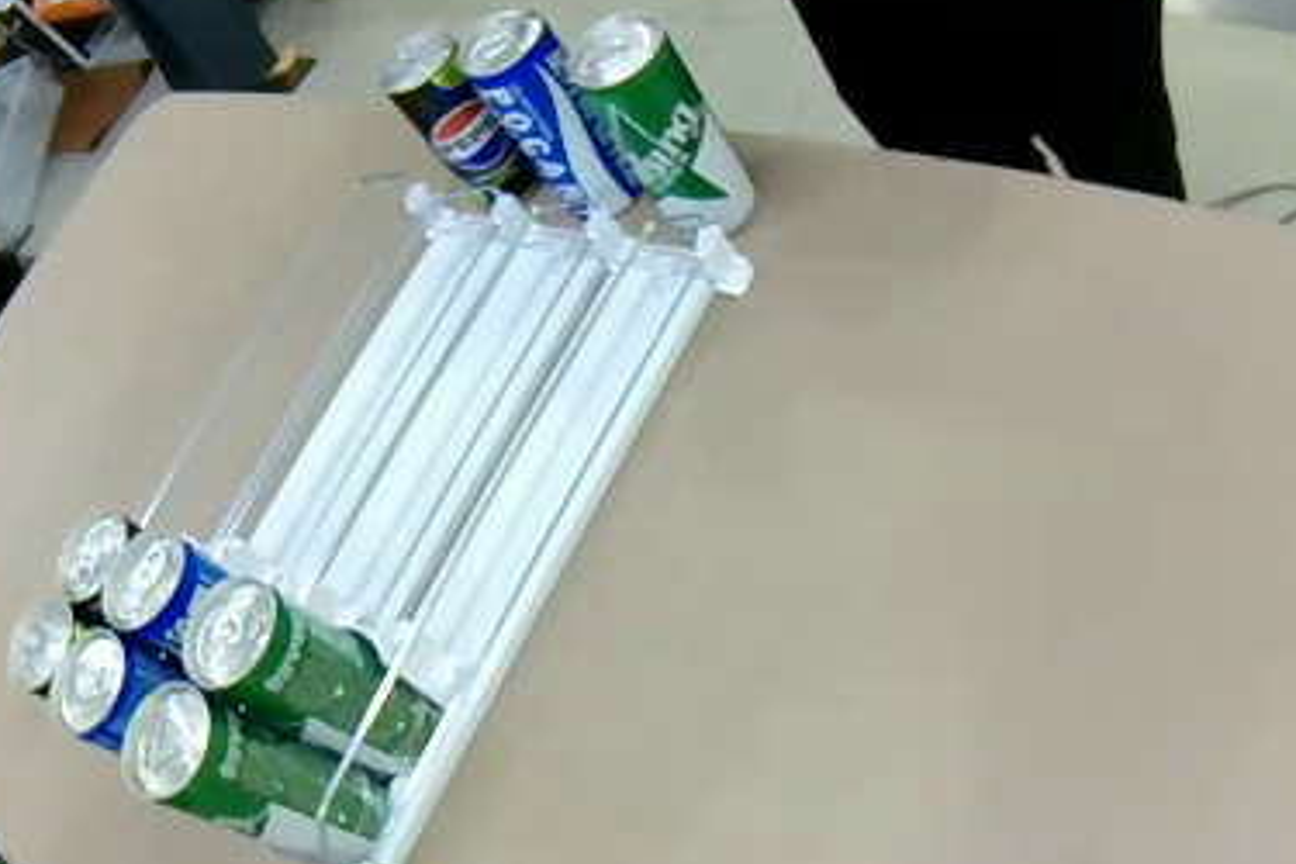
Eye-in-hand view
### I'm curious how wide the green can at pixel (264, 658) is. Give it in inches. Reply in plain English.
The span of the green can at pixel (264, 658) from edge to edge is 2.0 in.

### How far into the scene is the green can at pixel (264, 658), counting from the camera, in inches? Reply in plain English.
Relative to the camera, the green can at pixel (264, 658) sits at a depth of 19.9 in.

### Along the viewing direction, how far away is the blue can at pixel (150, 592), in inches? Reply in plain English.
The distance from the camera to the blue can at pixel (150, 592) is 21.6 in.

